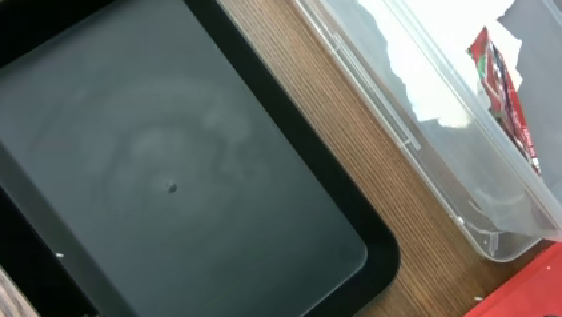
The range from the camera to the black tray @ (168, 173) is 11.9 inches.
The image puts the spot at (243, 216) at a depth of 11.8 inches.
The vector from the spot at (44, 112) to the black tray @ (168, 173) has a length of 3.5 inches.
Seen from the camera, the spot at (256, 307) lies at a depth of 11.5 inches.
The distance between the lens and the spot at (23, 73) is 12.0 inches.
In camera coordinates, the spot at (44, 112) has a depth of 11.9 inches.
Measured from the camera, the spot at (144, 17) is 12.4 inches away.
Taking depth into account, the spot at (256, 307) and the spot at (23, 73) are 8.5 inches apart.
